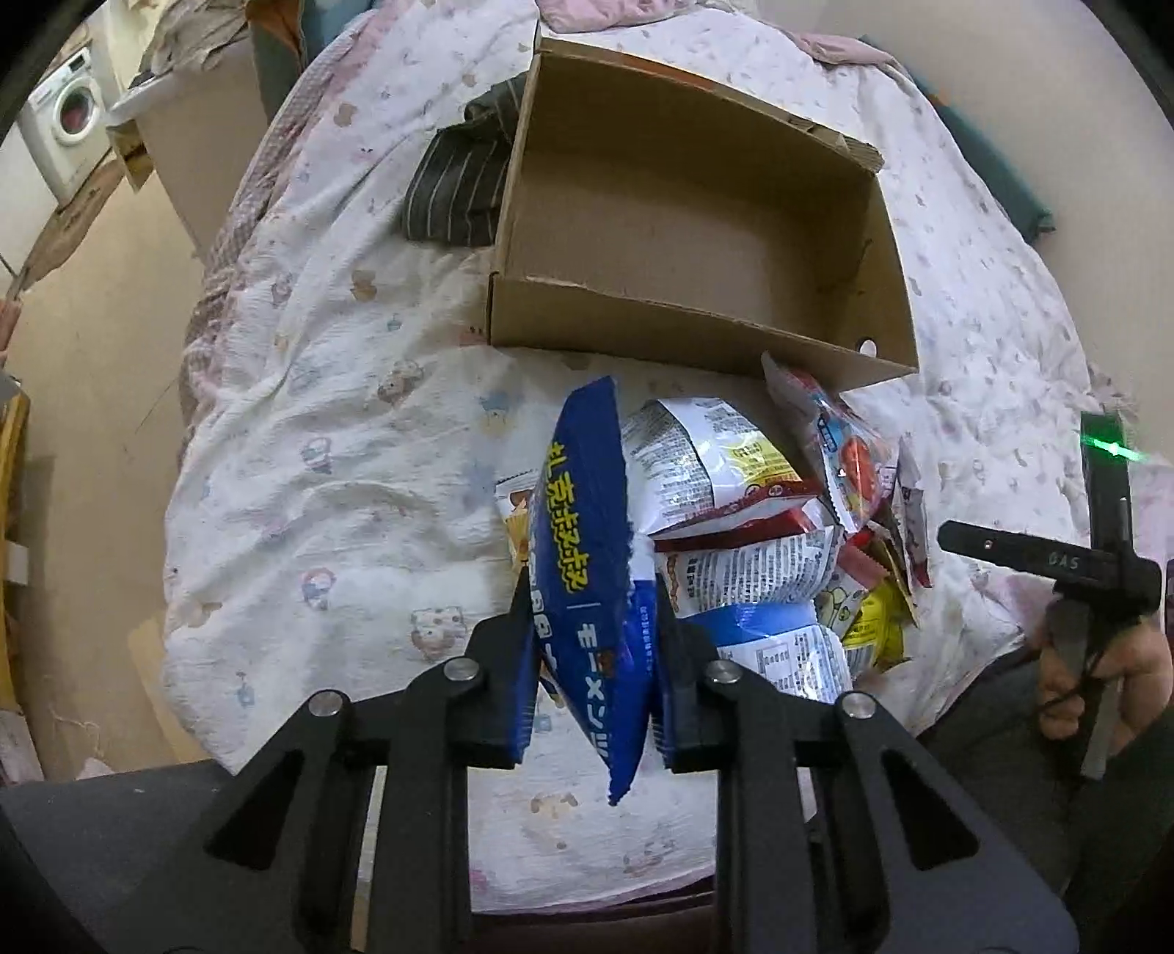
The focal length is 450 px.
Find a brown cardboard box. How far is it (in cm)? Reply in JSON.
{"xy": [679, 220], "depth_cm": 31.7}
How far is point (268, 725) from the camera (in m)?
0.16
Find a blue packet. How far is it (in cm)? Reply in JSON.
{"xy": [593, 577], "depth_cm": 8.1}
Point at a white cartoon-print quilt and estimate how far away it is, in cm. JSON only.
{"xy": [336, 538], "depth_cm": 21.6}
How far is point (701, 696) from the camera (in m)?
0.07
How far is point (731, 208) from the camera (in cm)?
33.2
